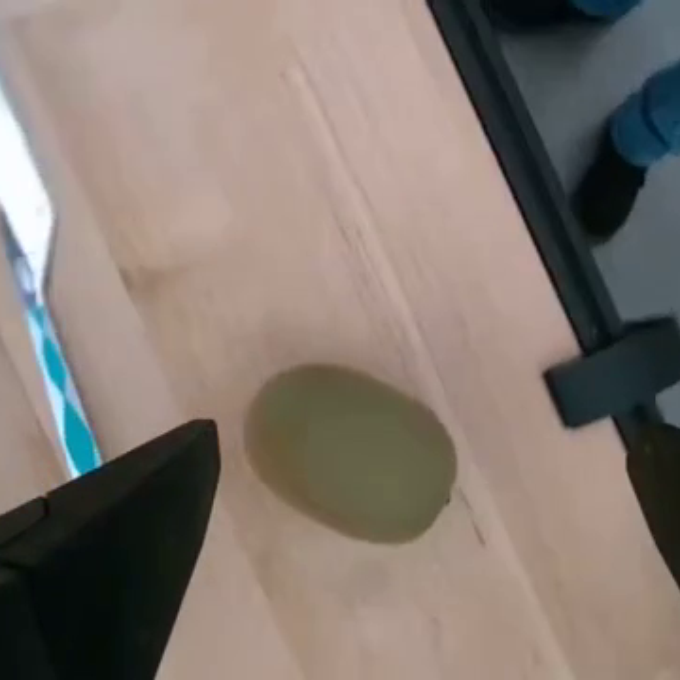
Is the left half of the image free of the teal handle?
Options: no | yes
=> no
Trimming a strip off just one side edge, which side, right or left, would you crop to cut out the teal handle but keep the brownish-green oval fruit at (352, 454)?
Options: left | right
=> left
